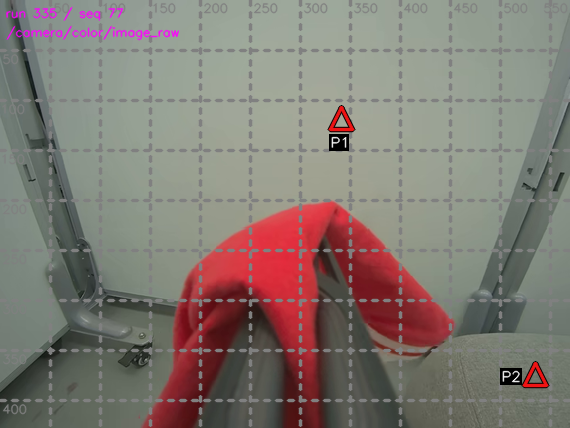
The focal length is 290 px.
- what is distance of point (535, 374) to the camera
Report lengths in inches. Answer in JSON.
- {"answer_in": 11.5}
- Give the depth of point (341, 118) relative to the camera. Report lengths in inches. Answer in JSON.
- {"answer_in": 20.6}
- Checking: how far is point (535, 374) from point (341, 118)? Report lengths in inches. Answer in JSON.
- {"answer_in": 17.6}
